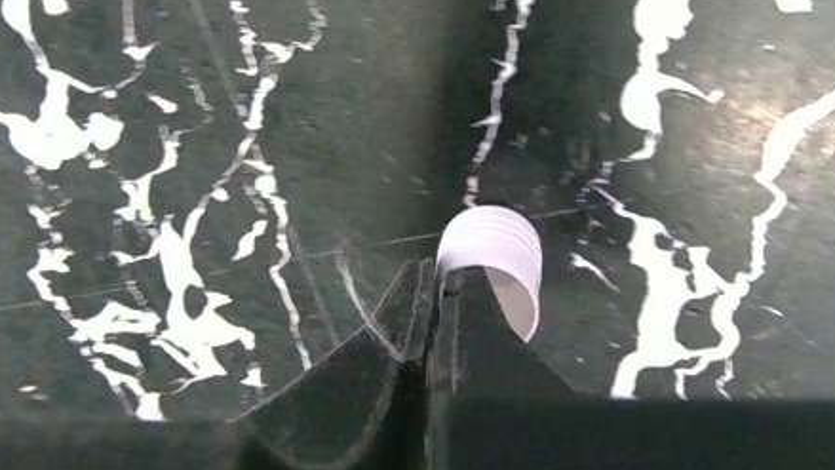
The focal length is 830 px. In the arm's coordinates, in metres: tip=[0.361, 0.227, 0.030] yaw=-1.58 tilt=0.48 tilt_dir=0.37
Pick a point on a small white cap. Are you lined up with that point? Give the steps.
Small white cap: pixel (491, 238)
Spot straight below the gripper: (454, 248)
Offset right in the image ≈ 0.007 m
Offset up in the image ≈ 0.004 m
Image right, in the arm's axes = (cos(yaw), sin(yaw)) = (cos(-1.58), sin(-1.58)) = (-0.009, -1.000)
Image up, in the arm's axes = (-sin(yaw), cos(yaw)) = (1.000, -0.009)
Move = offset right × image right + offset up × image up = 0.007 × (-0.009, -1.000) + 0.004 × (1.000, -0.009) = (0.004, -0.007) m
Goal = tip + move = (0.361, 0.227) + (0.004, -0.007) = (0.365, 0.220) m
Distance to move = √(0.004² + (-0.007)²) = 0.008 m
Lined up (within 0.02 m)? 0.008 < 0.02, so yes
